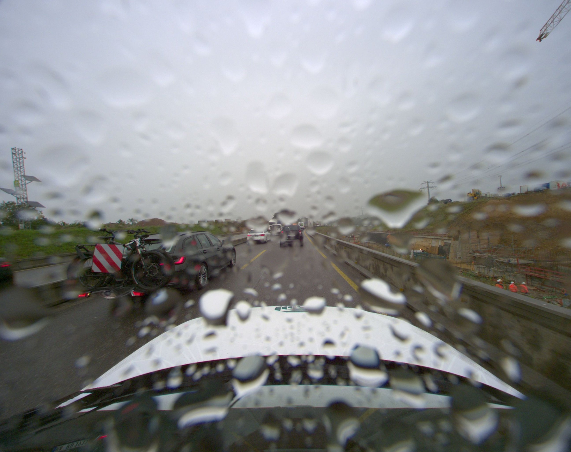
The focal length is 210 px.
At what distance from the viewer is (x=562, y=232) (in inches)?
1644

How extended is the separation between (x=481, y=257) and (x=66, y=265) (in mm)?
55660

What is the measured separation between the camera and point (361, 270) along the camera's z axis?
271 inches

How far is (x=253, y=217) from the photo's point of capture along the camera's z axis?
19043 mm

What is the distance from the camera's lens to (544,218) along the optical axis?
4768cm

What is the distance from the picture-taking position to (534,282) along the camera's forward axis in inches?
1200

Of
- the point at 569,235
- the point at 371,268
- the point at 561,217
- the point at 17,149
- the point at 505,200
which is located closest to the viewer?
the point at 17,149

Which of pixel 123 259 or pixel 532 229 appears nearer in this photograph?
pixel 123 259

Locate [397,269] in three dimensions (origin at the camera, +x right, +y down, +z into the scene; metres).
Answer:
(2.18, 0.89, 4.30)

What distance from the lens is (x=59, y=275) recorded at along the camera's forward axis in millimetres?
3321

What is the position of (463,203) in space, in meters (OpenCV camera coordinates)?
(56.61, -6.71, 69.38)

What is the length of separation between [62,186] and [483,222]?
7178cm

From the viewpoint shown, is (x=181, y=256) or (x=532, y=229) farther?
(x=532, y=229)

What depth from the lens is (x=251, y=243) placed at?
62.3 feet

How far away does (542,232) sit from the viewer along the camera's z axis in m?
45.4

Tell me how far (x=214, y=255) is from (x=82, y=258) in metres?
2.92

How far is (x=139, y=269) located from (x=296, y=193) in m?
49.6

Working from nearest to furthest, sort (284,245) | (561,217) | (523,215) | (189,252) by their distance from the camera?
(189,252) → (284,245) → (561,217) → (523,215)

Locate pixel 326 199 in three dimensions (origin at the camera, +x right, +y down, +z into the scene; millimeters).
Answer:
(9108, -6144, 52088)

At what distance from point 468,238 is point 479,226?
5308 mm

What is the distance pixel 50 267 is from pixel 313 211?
166ft

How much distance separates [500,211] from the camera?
5339 centimetres

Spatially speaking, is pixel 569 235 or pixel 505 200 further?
pixel 505 200
